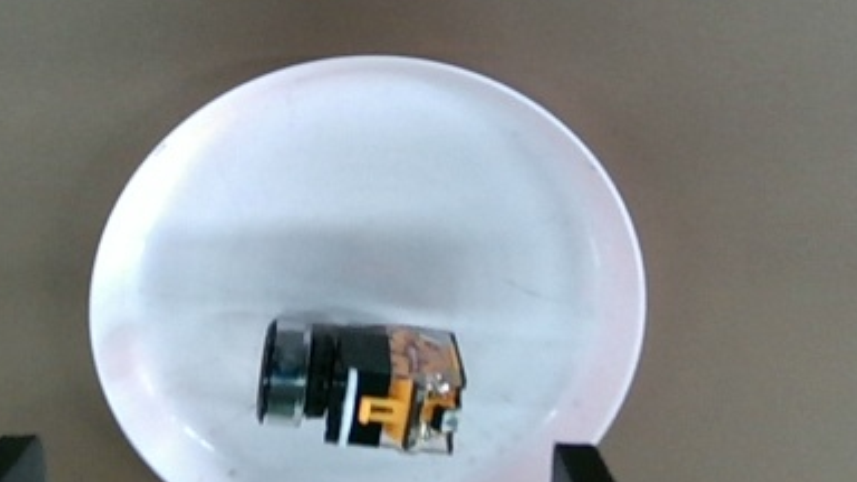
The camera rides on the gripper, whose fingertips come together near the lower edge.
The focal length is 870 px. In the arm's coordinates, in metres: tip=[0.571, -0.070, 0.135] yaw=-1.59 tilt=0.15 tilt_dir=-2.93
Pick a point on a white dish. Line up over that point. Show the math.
White dish: pixel (360, 188)
Going straight down, the gripper lands at: (312, 222)
Gap right in the image: about 0.016 m
Gap up in the image: about 0.011 m
Image right, in the arm's axes = (cos(yaw), sin(yaw)) = (cos(-1.59), sin(-1.59)) = (-0.019, -1.000)
Image up, in the arm's axes = (-sin(yaw), cos(yaw)) = (1.000, -0.019)
Move = gap right * image right + gap up * image up = 0.016 * (-0.019, -1.000) + 0.011 * (1.000, -0.019) = (0.011, -0.016) m
New position = tip + move = (0.571, -0.070) + (0.011, -0.016) = (0.582, -0.086) m
Length of the move = sqrt(0.011^2 + (-0.016)^2) = 0.019 m
Lined up before the move (within 0.02 m)? 0.019 < 0.02, so yes
